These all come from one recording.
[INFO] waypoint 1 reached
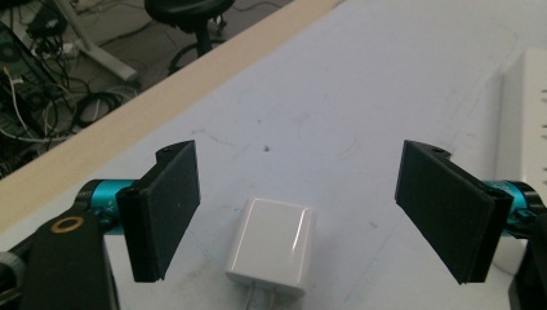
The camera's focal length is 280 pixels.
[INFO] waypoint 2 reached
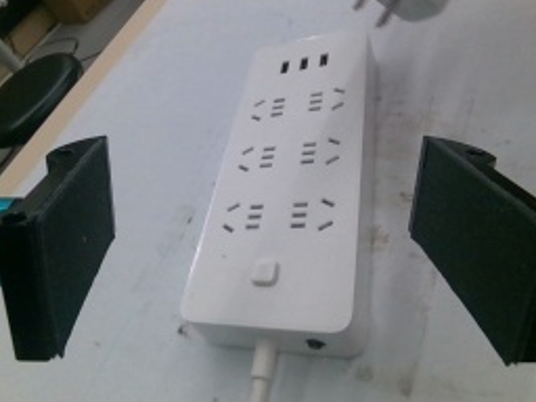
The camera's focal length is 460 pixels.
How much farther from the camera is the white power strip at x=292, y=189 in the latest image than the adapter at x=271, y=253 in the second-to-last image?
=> 9.0 cm
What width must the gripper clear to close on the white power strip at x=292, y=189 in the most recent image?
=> Roughly 8.7 cm
